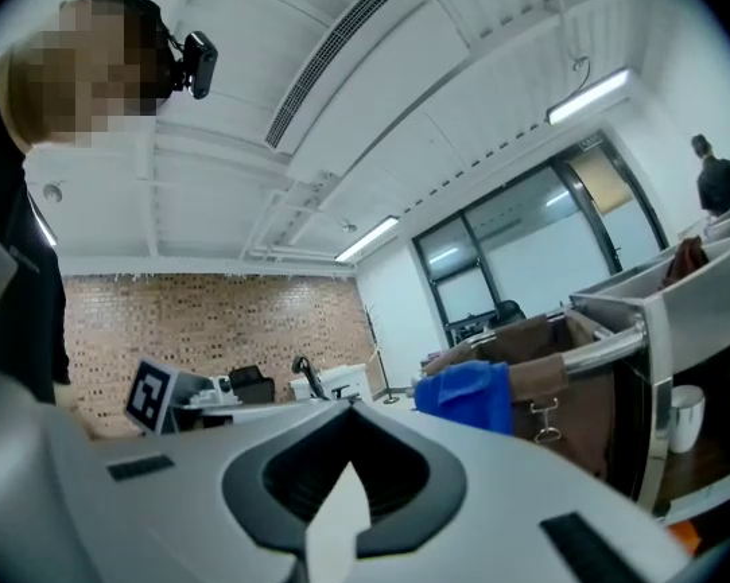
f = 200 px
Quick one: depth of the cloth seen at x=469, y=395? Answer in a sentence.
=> The camera is 0.7ft from the cloth seen at x=469, y=395.
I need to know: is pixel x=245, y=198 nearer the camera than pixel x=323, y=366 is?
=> yes
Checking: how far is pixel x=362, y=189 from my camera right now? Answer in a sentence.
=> It's about 8.1ft away.
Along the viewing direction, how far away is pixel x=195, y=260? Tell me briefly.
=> Depth: 7.9ft.
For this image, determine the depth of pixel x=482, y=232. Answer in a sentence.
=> It's roughly 9.7ft from the lens.
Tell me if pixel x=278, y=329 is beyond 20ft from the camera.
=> no
